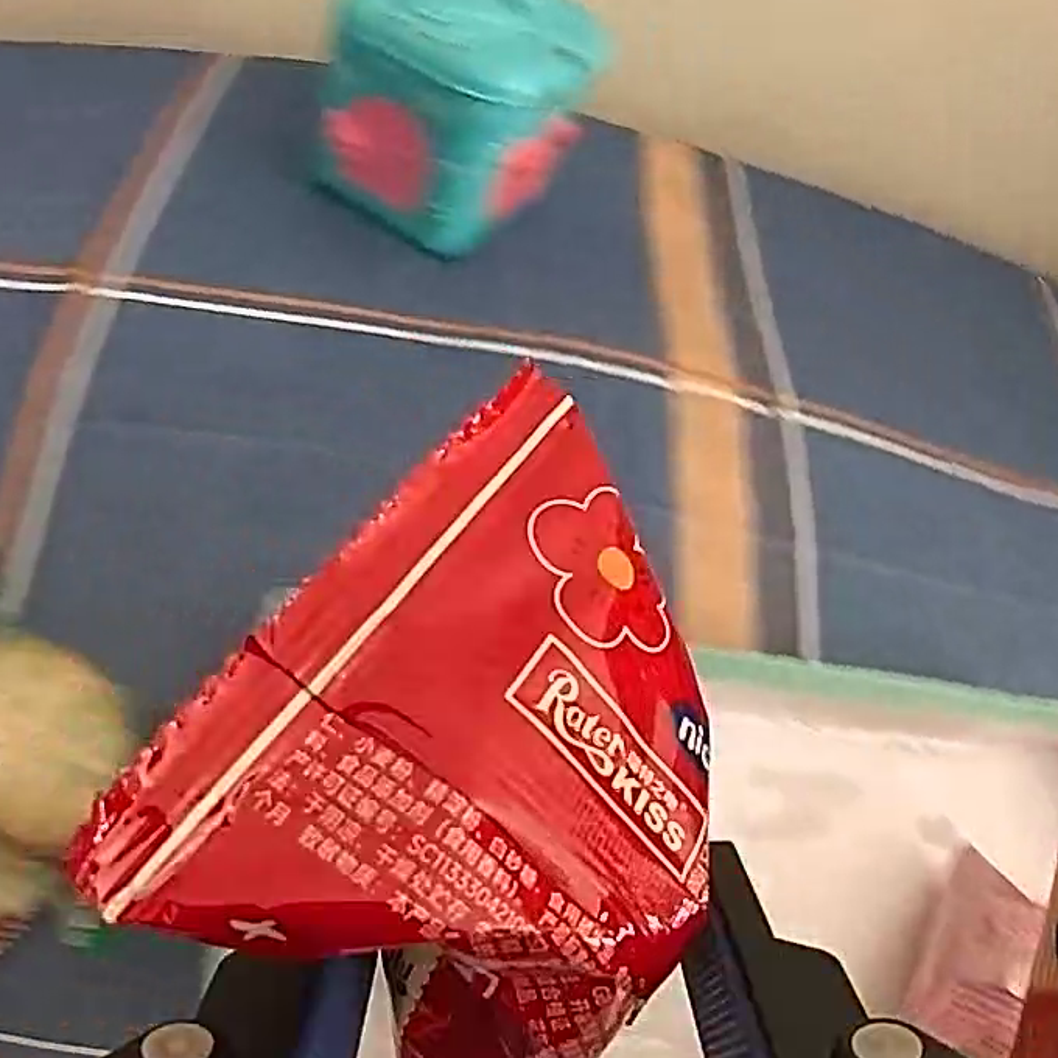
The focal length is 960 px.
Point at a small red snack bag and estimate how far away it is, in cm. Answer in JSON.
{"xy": [448, 766], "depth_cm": 8.4}
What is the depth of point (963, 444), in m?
0.363
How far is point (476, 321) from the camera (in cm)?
31.5
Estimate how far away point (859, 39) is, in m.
0.375
